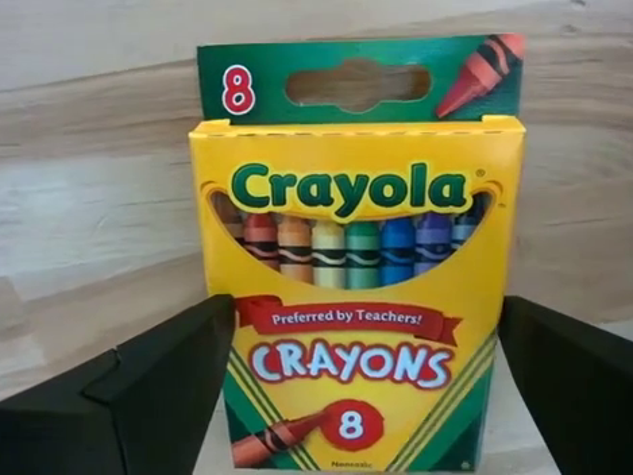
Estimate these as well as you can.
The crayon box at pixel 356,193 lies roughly 0.03 m from the fingertips.
